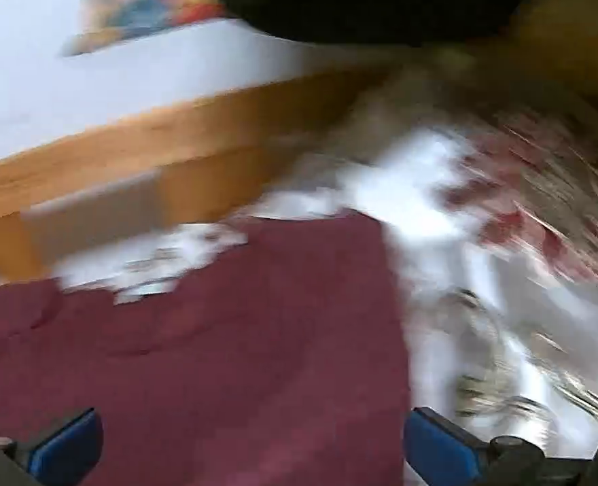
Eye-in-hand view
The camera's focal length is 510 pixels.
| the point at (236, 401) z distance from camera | 9.8 inches |
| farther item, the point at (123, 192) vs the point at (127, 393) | the point at (123, 192) |
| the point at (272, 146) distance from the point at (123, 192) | 5.9 inches |
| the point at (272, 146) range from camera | 18.5 inches |
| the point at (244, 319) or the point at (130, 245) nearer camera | the point at (244, 319) |
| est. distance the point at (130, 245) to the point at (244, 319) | 9.1 inches |
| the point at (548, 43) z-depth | 15.9 inches |
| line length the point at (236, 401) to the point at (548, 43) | 16.0 inches |
